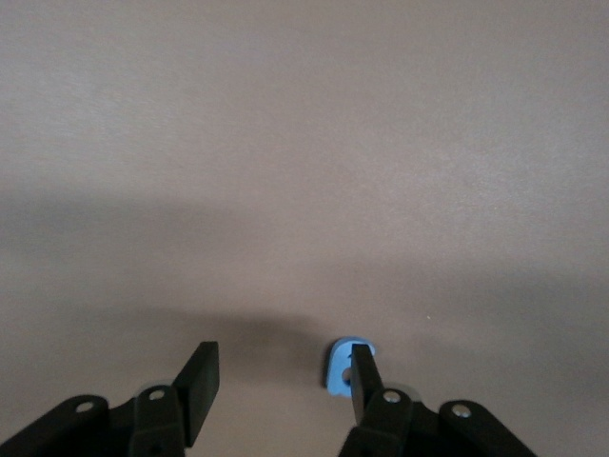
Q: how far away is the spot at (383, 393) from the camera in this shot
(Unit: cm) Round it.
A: Around 12 cm.
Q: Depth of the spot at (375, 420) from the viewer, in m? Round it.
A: Somewhere near 0.10 m.
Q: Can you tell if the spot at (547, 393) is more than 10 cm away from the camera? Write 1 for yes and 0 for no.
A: 1
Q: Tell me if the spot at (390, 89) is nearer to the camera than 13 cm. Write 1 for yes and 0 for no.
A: 0
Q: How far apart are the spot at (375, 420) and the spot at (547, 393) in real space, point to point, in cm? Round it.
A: It's about 18 cm.
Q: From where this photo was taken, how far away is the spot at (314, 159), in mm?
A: 201 mm or so.
